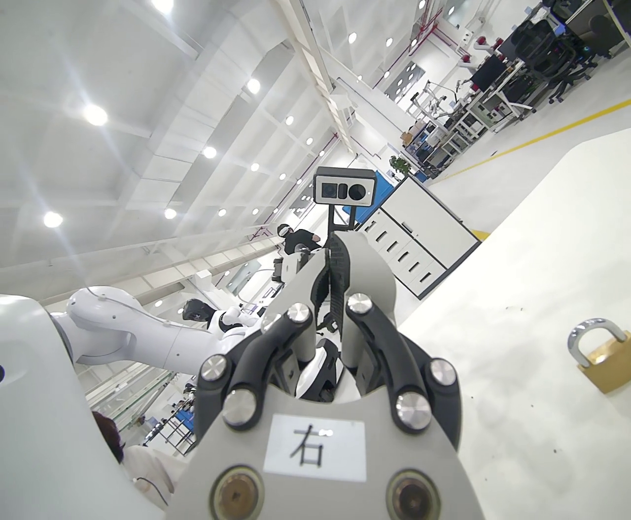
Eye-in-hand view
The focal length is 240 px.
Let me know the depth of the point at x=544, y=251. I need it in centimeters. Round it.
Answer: approximately 33 centimeters
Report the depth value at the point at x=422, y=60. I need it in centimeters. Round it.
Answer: approximately 578 centimeters
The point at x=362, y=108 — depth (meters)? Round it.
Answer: approximately 4.94 meters
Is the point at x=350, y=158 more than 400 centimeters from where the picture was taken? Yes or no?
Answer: yes
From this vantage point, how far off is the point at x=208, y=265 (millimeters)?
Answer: approximately 5747 millimeters
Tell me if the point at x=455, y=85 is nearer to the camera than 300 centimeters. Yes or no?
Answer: no
